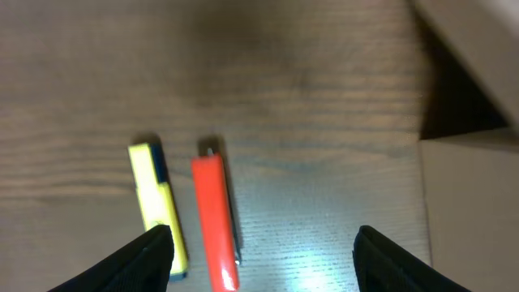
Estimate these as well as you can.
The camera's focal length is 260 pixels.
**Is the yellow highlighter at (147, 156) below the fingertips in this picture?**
No.

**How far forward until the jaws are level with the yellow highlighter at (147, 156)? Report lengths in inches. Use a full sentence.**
Looking down the gripper's axis, the fingertips are behind the yellow highlighter at (147, 156) by 4.4 in.

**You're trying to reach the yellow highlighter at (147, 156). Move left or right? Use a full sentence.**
The lateral correction needed for the yellow highlighter at (147, 156) is to the left.

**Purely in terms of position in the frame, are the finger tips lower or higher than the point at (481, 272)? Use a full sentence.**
The finger tips are higher in the frame.

